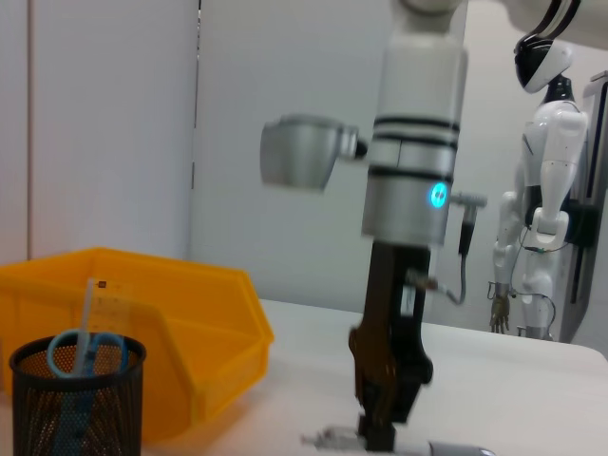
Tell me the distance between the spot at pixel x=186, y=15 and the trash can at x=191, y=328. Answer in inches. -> Estimated: 19.8 in.
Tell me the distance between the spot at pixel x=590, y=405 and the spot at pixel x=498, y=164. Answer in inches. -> Estimated: 84.0 in.
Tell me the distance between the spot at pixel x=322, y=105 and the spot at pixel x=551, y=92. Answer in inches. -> Estimated: 57.3 in.
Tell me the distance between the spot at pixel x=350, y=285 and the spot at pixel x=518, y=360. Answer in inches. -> Estimated: 10.7 in.
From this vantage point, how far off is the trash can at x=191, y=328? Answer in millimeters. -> The depth is 569 mm.
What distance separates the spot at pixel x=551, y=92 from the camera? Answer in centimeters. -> About 202.5 cm.
